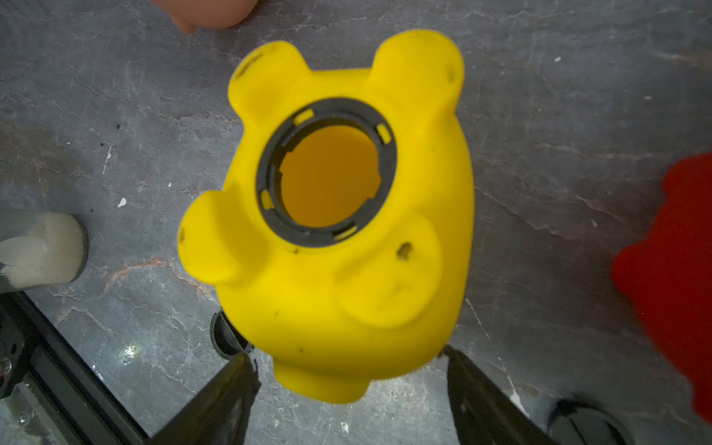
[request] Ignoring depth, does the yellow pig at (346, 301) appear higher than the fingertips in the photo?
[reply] yes
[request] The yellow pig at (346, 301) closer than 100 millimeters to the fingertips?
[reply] yes
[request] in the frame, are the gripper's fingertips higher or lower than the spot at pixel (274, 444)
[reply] higher
